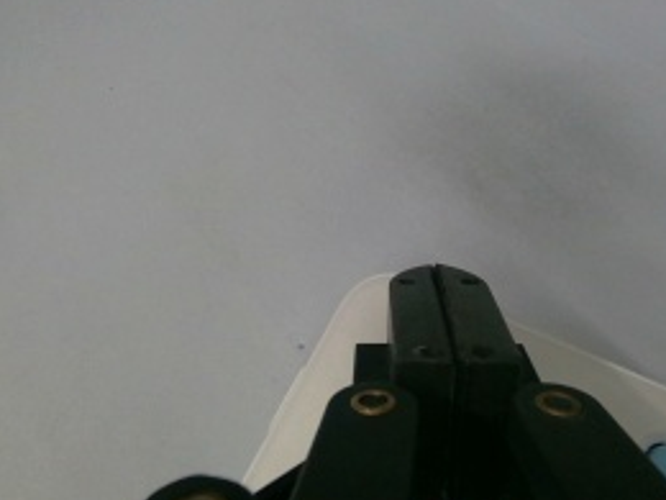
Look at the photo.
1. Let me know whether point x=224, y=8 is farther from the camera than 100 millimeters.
yes
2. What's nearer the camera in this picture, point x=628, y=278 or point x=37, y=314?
Point x=628, y=278 is the nearer one.
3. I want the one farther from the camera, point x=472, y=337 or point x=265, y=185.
Point x=265, y=185 is the more distant one.
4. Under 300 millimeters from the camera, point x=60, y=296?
yes
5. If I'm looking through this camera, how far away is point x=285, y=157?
About 172 millimeters.
